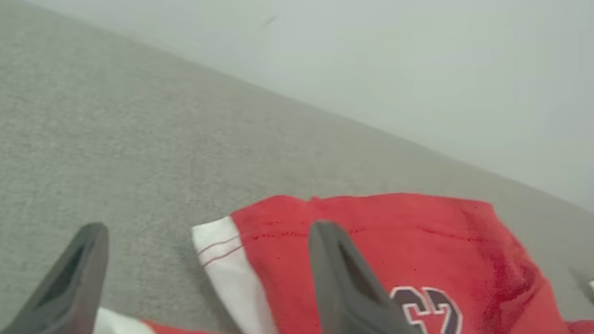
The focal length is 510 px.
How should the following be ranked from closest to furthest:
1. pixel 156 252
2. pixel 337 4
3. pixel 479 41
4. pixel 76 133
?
pixel 156 252, pixel 76 133, pixel 337 4, pixel 479 41

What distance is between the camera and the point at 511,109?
678 mm

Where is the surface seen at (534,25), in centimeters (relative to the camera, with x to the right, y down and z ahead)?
(25.6, -15.2, 61.1)

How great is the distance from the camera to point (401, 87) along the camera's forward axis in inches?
24.27

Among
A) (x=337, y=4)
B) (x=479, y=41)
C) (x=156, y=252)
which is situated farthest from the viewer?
(x=479, y=41)

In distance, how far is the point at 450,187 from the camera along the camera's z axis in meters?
0.423

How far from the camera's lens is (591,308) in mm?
383

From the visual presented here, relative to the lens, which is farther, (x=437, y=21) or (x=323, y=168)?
(x=437, y=21)

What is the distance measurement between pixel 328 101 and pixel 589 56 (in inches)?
12.28

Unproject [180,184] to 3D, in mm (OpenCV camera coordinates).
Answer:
(-54, 8, 232)

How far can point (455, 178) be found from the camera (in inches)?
17.81

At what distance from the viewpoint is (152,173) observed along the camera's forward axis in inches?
8.96

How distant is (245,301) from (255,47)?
15.73 inches

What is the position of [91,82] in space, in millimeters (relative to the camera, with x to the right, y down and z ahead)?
(-110, -47, 261)

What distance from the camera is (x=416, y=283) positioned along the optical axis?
0.206m

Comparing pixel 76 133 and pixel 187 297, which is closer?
pixel 187 297

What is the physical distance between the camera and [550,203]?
58.6cm

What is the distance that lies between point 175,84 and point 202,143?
62mm

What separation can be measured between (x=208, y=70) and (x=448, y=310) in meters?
0.235

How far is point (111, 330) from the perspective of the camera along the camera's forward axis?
0.443 feet

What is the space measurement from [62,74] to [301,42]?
333 mm

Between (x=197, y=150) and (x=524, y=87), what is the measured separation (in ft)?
1.705

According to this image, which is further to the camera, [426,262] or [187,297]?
[426,262]
